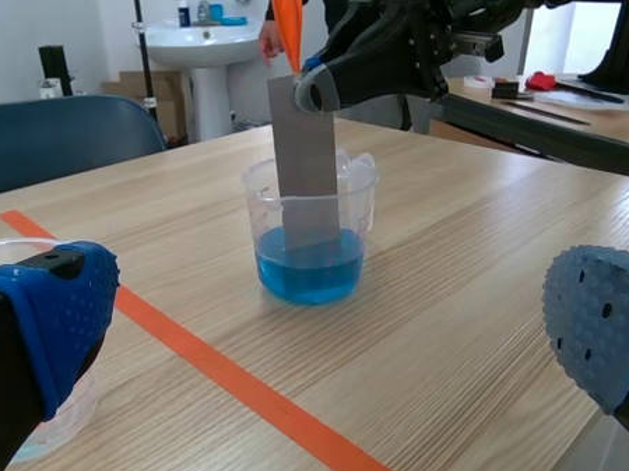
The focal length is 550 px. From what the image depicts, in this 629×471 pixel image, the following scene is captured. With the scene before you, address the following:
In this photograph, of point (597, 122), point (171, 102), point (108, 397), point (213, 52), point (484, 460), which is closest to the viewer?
point (484, 460)

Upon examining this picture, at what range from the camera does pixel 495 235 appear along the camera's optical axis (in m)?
0.499

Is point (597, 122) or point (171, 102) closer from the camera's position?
point (597, 122)

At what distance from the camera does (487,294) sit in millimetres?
404

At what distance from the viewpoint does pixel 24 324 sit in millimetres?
84

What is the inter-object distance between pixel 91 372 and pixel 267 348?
0.349ft

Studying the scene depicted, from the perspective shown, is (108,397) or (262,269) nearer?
(108,397)

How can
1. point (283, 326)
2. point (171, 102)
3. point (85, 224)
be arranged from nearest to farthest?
1. point (283, 326)
2. point (85, 224)
3. point (171, 102)

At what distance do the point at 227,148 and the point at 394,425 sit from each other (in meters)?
0.552

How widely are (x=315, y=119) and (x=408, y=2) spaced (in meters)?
0.087

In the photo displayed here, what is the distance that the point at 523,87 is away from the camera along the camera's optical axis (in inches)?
46.54

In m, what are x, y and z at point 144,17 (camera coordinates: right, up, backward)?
(-0.704, 0.901, -2.293)

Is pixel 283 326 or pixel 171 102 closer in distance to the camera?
pixel 283 326

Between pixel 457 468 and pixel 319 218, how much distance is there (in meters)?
0.168

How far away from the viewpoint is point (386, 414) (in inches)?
11.29

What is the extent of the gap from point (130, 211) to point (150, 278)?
0.155 meters

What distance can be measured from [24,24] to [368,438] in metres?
2.260

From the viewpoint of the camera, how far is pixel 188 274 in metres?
0.427

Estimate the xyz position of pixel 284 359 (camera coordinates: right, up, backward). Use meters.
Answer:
(-0.018, -0.076, -0.329)

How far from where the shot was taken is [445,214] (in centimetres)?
54.4

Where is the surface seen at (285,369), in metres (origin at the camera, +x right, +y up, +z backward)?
(-0.017, -0.079, -0.320)

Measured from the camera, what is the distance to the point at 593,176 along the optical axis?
65.4 cm

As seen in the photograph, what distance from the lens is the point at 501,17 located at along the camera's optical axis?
363 millimetres
